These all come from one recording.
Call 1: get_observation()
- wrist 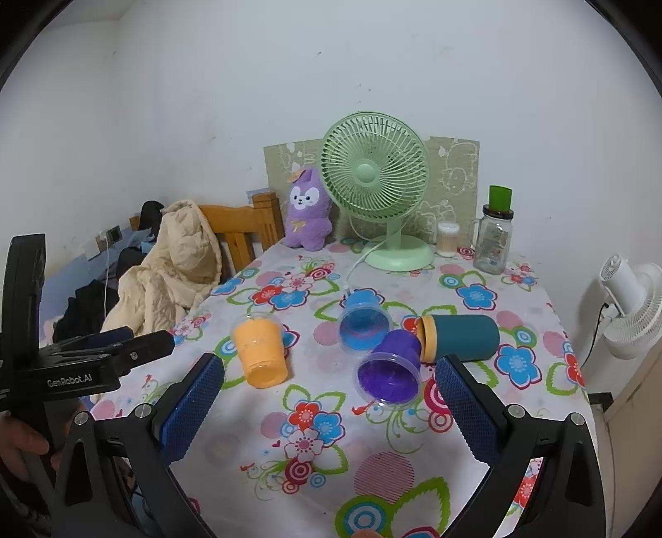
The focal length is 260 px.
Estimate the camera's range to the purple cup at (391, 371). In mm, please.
304 mm.
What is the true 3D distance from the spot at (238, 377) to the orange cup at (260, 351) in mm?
77 mm.
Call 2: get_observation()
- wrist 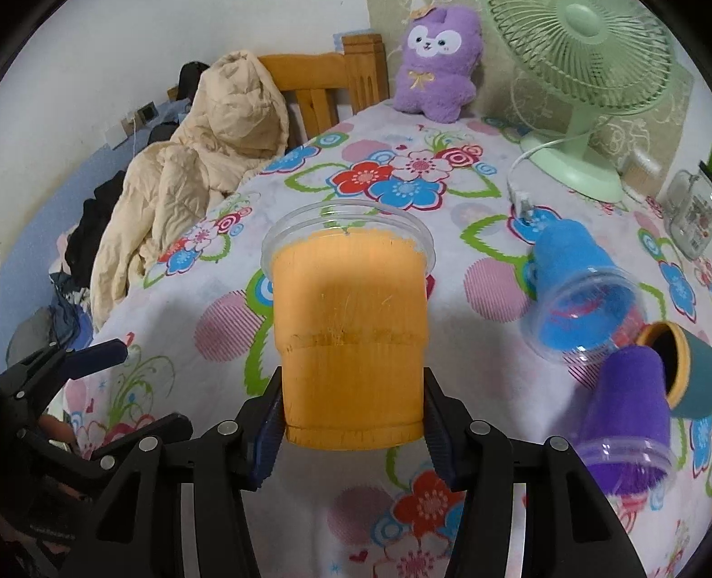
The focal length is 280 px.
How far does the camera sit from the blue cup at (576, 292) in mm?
109 mm.
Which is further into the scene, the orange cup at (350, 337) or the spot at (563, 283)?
The spot at (563, 283).
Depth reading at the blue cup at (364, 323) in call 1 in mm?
389 mm.
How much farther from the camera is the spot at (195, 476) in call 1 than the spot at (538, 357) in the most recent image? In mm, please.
43 mm.
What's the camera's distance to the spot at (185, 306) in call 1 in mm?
657 mm.
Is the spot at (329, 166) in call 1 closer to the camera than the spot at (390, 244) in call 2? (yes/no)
No.
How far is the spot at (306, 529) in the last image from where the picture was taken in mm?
108 mm.
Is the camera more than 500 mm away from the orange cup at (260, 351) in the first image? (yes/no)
No.
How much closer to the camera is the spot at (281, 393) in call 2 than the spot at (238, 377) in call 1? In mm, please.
232 mm.
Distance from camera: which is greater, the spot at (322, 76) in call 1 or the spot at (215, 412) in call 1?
The spot at (322, 76) in call 1.
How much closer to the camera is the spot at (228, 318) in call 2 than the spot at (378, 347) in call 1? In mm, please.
85 mm.
